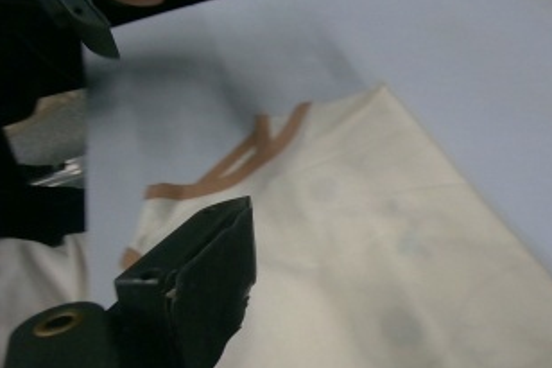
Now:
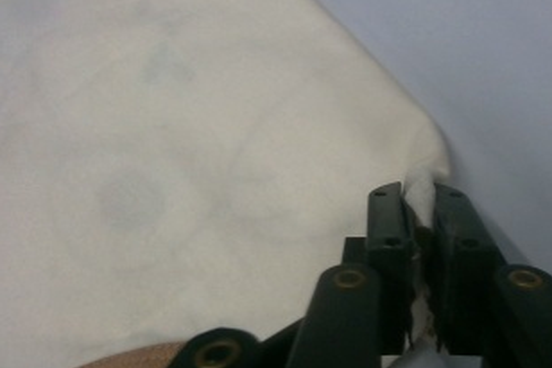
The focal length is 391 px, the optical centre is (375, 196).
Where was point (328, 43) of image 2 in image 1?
[511, 250]
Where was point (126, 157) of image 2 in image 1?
[394, 299]
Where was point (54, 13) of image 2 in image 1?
[338, 198]
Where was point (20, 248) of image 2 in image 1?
[335, 345]
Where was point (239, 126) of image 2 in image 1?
[462, 293]
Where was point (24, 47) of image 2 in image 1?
[322, 217]
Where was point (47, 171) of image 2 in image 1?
[346, 300]
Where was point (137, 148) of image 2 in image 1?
[400, 295]
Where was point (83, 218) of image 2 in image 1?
[372, 333]
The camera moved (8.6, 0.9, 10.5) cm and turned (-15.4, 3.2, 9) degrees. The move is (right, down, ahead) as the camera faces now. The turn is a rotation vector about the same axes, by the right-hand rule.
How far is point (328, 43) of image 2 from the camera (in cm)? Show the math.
In image 1: (511, 250)
Lens distortion: small
Without the rotation = (511, 250) rotated by (15.4, -3.2, -9) degrees = (486, 125)
Disparity in x = 486 − 328 = 158 px
Pixels from centre = 486 − 375 = 111 px
Depth = (focal length × move right − pixels from centre × move ahead) / disparity = (391 × 8.6 − 111 × 10.5) / 158 = (3362.6 − 1165.5) / 158 = 2197.1 / 158 = 13.9 cm
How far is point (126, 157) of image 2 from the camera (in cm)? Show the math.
In image 1: (394, 299)
Lens distortion: small
Without the rotation = (394, 299) rotated by (15.4, -3.2, -9) degrees = (379, 190)
Disparity in x = 379 − 126 = 253 px
Pixels from centre = 379 − 375 = 4 px
Depth = (focal length × move right − pixels from centre × move ahead) / disparity = (391 × 8.6 − 4 × 10.5) / 253 = (3362.6 − 42) / 253 = 3320.6 / 253 = 13.1 cm
